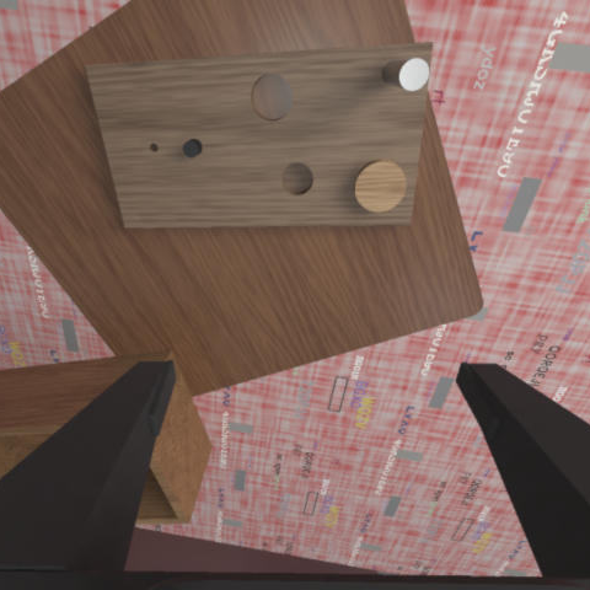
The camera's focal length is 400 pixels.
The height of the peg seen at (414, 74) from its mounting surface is 2.3 inches.
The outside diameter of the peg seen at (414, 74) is 0.4 inches.
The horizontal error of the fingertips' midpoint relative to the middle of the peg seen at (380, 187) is 1.4 inches.
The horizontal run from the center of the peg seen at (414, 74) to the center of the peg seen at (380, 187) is 2.3 inches.
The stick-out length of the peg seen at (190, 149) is 0.3 inches.
